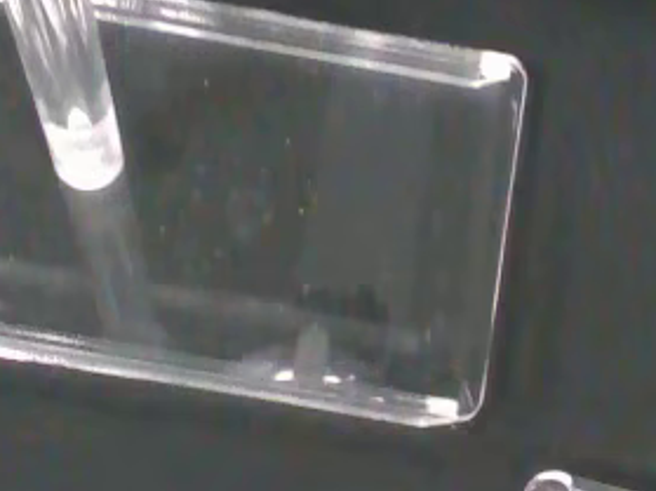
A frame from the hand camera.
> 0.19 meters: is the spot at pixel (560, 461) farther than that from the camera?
yes
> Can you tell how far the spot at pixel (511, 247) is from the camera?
0.343 meters
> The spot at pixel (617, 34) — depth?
0.369 meters
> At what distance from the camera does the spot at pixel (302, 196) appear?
0.346 meters
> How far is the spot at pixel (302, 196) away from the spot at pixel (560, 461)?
0.088 meters
